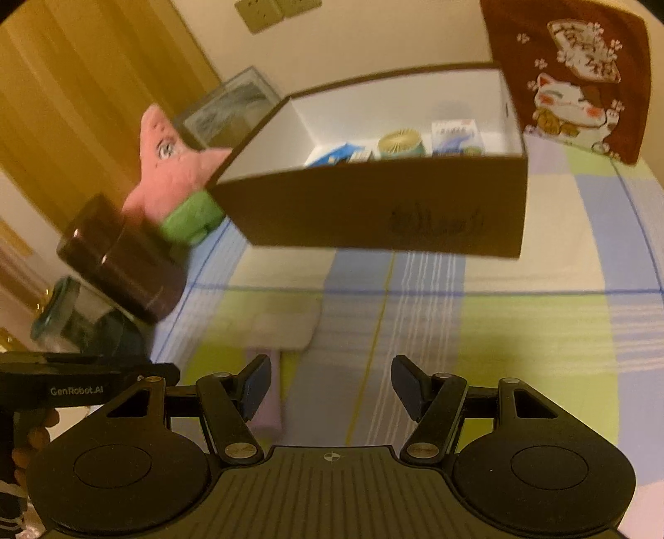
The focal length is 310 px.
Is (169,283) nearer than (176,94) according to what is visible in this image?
Yes

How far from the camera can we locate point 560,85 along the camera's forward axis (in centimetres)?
25.0

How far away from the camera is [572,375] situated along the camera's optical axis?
18.3 cm

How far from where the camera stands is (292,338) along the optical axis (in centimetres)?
31.2

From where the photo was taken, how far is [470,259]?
0.925 feet

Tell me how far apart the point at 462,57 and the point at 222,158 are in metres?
0.478

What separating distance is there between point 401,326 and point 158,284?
1.084 ft

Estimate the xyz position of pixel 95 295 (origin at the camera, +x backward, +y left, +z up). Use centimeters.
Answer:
(-32.8, 31.5, -1.1)

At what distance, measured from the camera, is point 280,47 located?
19.51 inches

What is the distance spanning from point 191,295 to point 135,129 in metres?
0.327

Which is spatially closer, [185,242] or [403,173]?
[403,173]

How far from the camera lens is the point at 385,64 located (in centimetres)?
48.5

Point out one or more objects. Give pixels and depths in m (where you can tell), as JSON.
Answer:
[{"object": "small fan", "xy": [400, 143], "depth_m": 0.378}, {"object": "brown cardboard box", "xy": [374, 215], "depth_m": 0.285}, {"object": "blue tube", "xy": [332, 156]}, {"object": "dark brown canister", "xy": [120, 256], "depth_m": 0.335}, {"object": "blue-white carton", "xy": [455, 137], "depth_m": 0.332}]

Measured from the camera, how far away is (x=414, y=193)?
0.796ft

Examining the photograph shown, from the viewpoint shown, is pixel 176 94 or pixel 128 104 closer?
pixel 128 104

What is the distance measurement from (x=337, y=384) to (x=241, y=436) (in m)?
0.210

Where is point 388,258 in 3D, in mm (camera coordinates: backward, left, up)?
(-322, -61, 30)

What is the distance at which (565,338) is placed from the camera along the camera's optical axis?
20.1 centimetres
